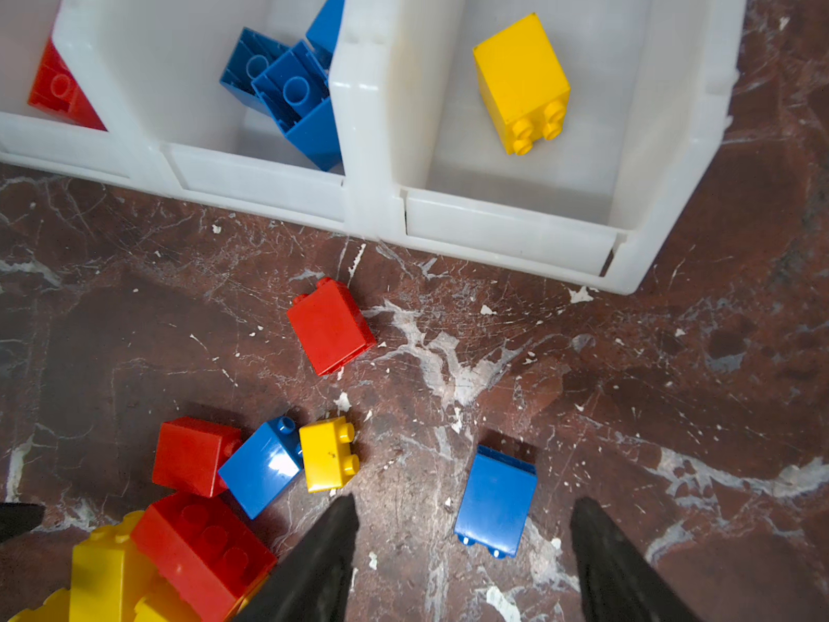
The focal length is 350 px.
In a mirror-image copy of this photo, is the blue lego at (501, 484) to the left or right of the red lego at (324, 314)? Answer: left
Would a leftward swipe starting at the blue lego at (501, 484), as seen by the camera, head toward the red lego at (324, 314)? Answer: yes
